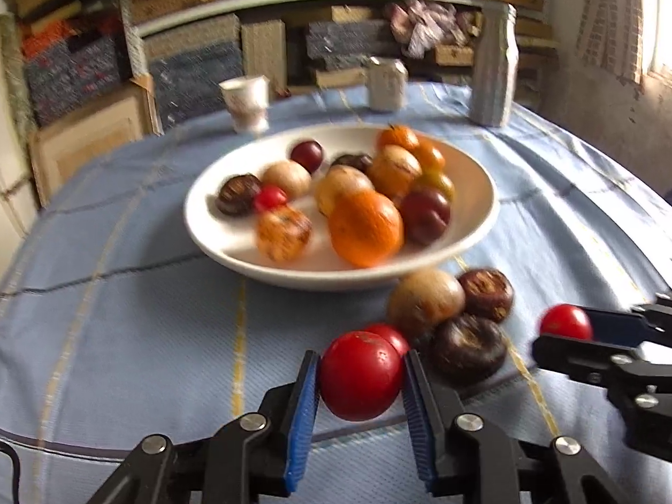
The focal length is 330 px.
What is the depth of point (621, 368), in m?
0.091
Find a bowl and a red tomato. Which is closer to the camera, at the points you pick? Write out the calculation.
Bowl: pixel (477, 227), depth ≈ 21.0 cm
Red tomato: pixel (359, 374), depth ≈ 10.6 cm
Depths: 10.6 < 21.0
Answer: red tomato
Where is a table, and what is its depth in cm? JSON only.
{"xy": [124, 329], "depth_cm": 19.4}
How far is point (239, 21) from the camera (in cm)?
95.3
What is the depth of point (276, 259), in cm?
20.7
